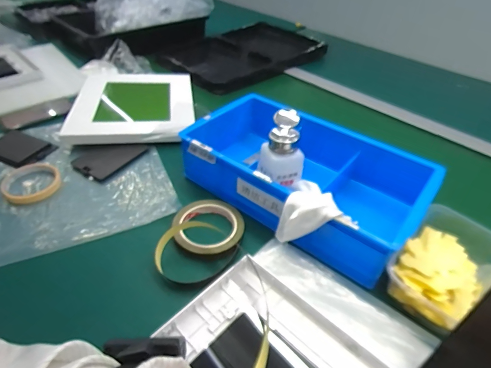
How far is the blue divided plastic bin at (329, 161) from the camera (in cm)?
51.8
